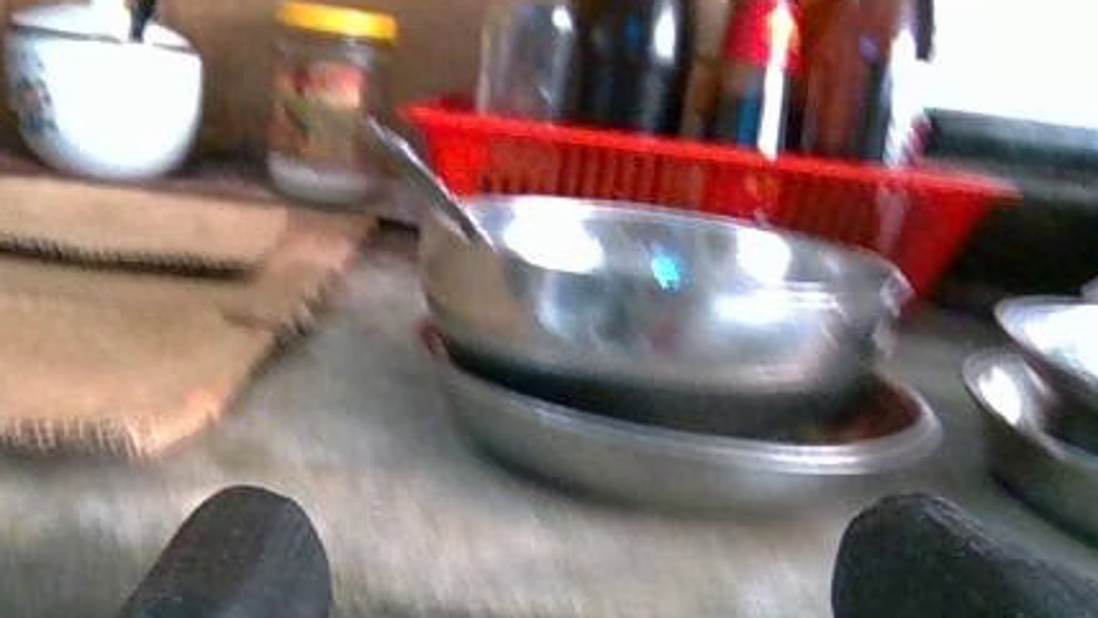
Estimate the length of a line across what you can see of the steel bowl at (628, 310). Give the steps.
Actual size: about 13.7 cm
Endpoints: (422, 276), (885, 353)
Size in pixels = sqrt((885 - 422)^2 + (353 - 276)^2) = 469 px
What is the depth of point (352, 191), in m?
0.678
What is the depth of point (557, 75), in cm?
54.7
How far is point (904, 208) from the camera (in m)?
0.526
